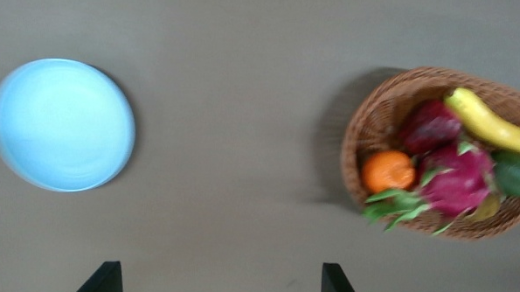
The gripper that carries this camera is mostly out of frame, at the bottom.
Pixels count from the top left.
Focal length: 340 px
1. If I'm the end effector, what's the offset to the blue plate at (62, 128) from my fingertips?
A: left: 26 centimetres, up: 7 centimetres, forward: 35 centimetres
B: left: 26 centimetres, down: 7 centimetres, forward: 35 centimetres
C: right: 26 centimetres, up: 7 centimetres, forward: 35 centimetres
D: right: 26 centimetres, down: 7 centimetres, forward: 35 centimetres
A: left: 26 centimetres, up: 7 centimetres, forward: 35 centimetres
